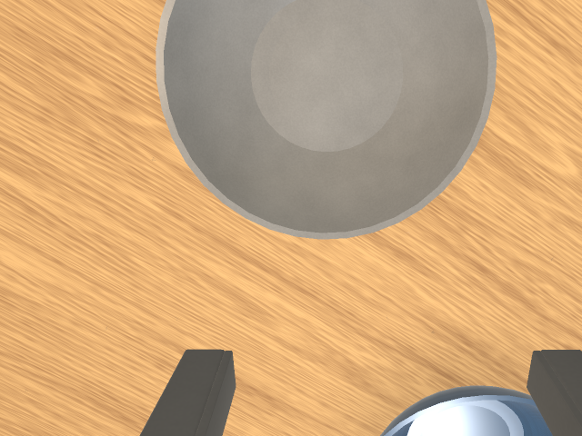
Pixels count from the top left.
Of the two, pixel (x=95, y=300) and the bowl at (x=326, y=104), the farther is pixel (x=95, y=300).
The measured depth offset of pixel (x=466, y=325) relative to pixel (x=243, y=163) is 4.2 cm.
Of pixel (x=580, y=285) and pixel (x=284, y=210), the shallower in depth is pixel (x=284, y=210).
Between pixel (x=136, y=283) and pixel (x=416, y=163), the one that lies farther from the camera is pixel (x=136, y=283).
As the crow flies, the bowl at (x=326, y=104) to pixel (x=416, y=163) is 5.0 cm.
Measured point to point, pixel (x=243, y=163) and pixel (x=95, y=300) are 12.6 cm apart.
